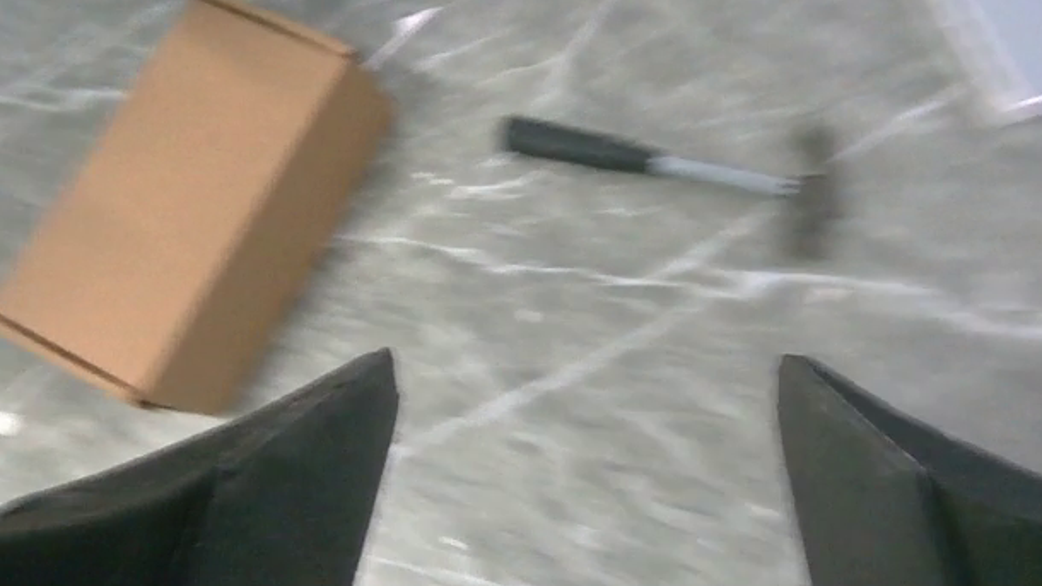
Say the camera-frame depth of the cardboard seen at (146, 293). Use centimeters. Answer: 32.0 cm or so.
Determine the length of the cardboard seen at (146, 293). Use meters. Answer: 0.183 m end to end.
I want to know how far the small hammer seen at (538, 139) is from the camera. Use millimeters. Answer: I'd say 370 mm.
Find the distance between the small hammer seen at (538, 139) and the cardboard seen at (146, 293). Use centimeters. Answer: approx 18.9 cm
